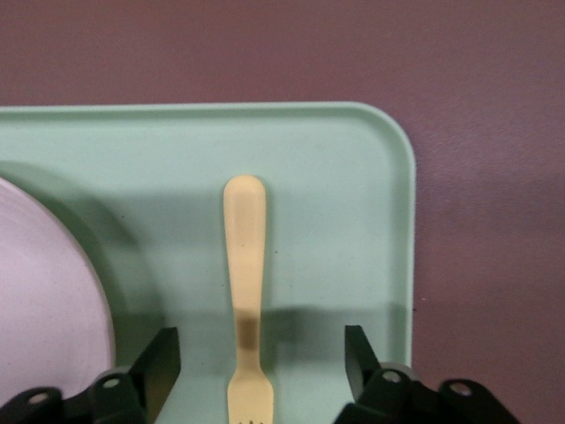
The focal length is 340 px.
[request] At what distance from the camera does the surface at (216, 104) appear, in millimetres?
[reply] 172
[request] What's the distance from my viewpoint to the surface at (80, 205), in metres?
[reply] 0.185
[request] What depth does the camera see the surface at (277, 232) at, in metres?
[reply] 0.182
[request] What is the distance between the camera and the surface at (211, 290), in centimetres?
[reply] 18.5
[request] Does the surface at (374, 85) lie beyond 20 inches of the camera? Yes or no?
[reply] No.
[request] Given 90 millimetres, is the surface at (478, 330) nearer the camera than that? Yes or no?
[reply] No.
